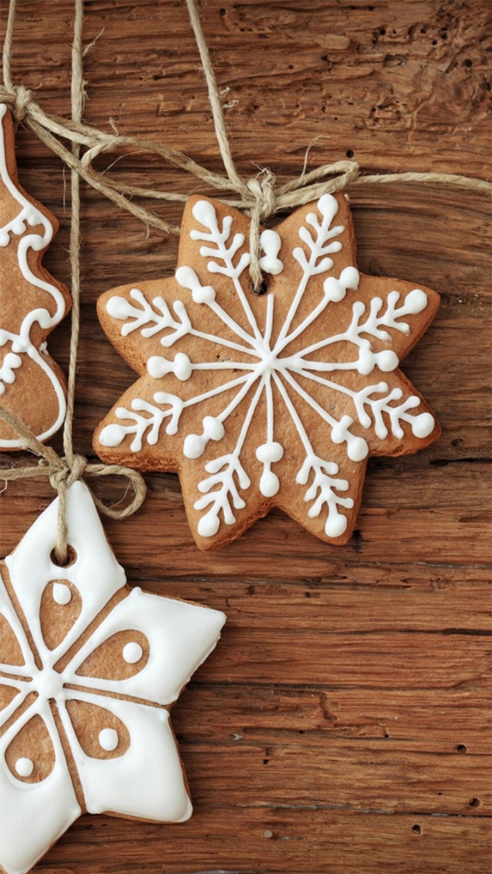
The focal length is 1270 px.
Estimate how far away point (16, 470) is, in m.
0.288
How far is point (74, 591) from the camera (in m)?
0.284
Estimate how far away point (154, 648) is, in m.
0.283
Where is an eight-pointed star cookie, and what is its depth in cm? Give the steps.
Location: (267, 372)
Endpoints: (196, 543), (343, 197)
Apparent size = sqrt((343 - 196)^2 + (543 - 197)^2) = 376 px
True size ≈ 8.5 cm
Depth = focal length * true size / apparent size = 1270 * 8.5 / 376 = 28.7 cm
